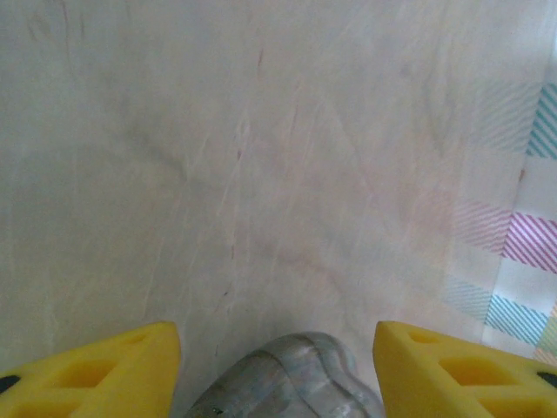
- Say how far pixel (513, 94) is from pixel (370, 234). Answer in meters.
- 0.220 meters.
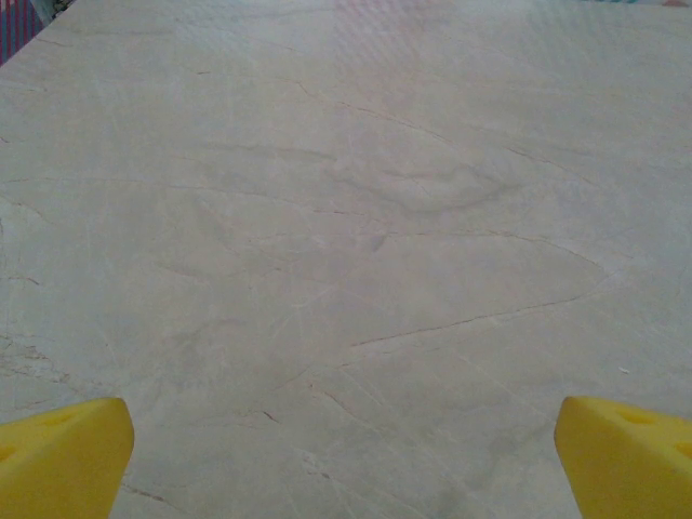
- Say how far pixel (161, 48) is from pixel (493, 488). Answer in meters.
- 0.326 meters.
